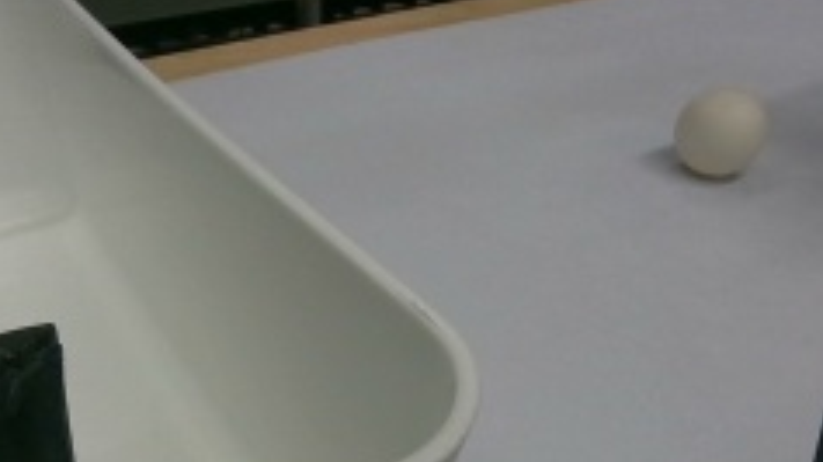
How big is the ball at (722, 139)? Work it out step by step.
Real size ≈ 3.9 cm
Endpoints: (722, 92), (722, 178)
Apparent size = 178 − 92 = 86 px
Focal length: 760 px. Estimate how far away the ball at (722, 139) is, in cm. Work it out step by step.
Depth = focal length × real size / apparent size = 760 × 3.9 / 86 = 34.5 cm
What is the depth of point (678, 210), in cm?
33.5
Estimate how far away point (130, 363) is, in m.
0.24
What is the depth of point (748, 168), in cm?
36.9
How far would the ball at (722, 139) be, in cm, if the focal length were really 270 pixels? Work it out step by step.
Depth = focal length × real size / apparent size = 270 × 3.9 / 86 = 12.2 cm
